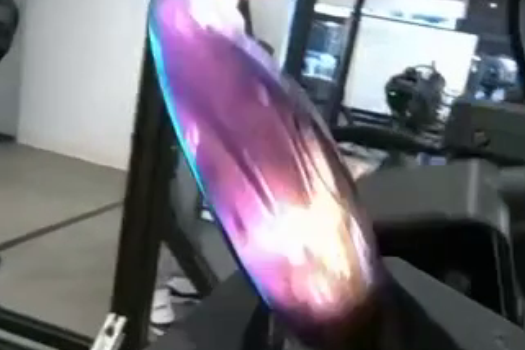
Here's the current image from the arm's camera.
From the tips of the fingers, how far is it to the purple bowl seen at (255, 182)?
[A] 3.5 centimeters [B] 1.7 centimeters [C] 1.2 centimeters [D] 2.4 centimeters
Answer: [A]
